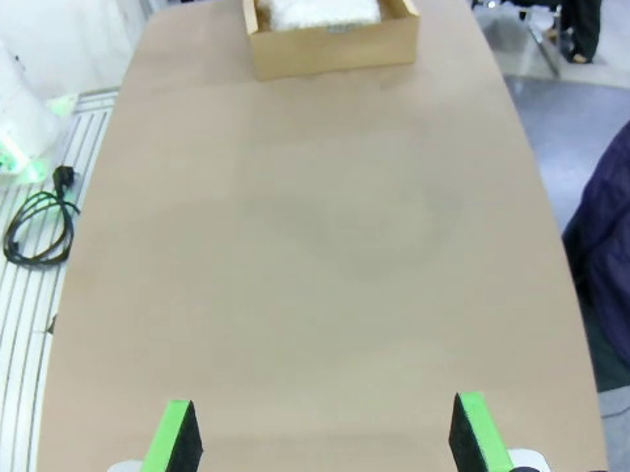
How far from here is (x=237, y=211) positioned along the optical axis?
0.560 metres

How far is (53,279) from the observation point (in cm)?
67.8

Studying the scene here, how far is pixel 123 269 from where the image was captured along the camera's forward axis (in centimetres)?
52.8

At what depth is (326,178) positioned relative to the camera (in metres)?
0.578

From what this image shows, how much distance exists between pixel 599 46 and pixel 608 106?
21.68 inches

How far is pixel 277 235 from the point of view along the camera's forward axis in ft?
1.767

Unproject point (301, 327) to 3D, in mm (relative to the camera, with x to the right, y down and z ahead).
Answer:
(-13, 92, 478)

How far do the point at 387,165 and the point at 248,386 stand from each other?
0.312 meters

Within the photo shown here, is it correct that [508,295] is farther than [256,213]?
No

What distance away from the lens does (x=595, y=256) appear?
599mm

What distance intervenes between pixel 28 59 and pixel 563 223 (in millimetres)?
2333

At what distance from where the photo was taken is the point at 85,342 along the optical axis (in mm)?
480

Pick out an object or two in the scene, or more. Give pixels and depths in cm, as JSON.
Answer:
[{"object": "box", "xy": [330, 47], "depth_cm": 65.1}]

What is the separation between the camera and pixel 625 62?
2.131m

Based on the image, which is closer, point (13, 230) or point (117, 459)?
point (117, 459)

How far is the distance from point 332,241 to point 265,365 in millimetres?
156

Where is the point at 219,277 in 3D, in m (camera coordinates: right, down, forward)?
(-0.105, 0.044, 0.515)

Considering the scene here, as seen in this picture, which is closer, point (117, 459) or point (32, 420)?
point (117, 459)
